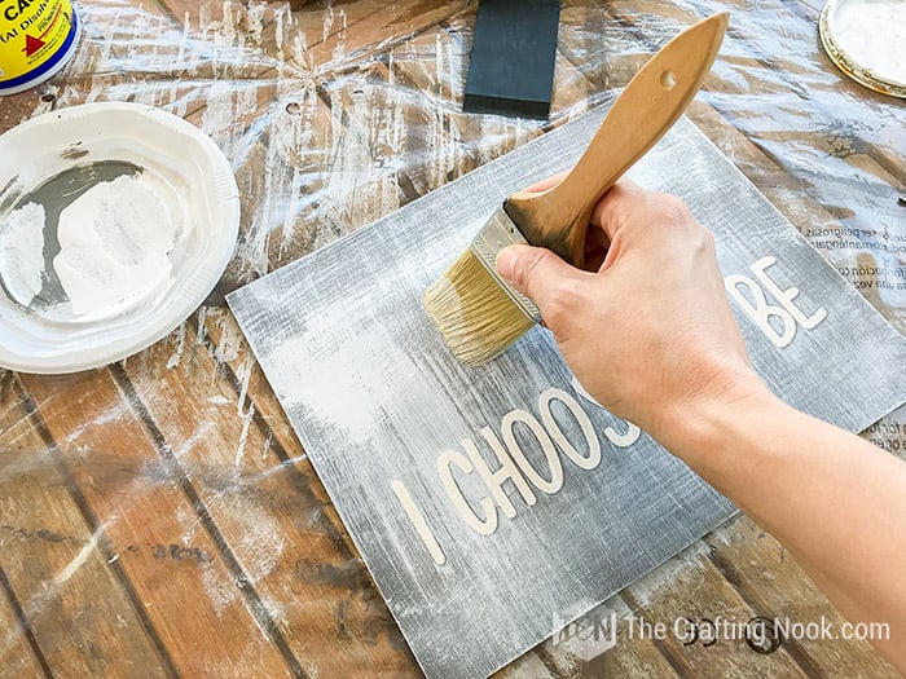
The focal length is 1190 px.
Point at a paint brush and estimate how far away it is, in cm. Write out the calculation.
Location: (567, 203)
Edge pixels: (445, 340), (725, 12)
Size in pixels = sqrt((725 - 445)^2 + (340 - 12)^2) = 431 px
Actual size ≈ 18.4 cm
Depth = focal length * actual size / size in pixels = 1190 * 18.4 / 431 = 50.8 cm
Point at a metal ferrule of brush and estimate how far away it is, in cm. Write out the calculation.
Location: (493, 246)
Edge pixels: (489, 219), (536, 322)
Size in pixels = sqrt((536 - 489)^2 + (322 - 219)^2) = 113 px
Actual size ≈ 5.1 cm
Depth = focal length * actual size / size in pixels = 1190 * 5.1 / 113 = 53.7 cm
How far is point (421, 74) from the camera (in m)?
0.679
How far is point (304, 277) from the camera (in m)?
0.617
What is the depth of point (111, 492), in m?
0.576
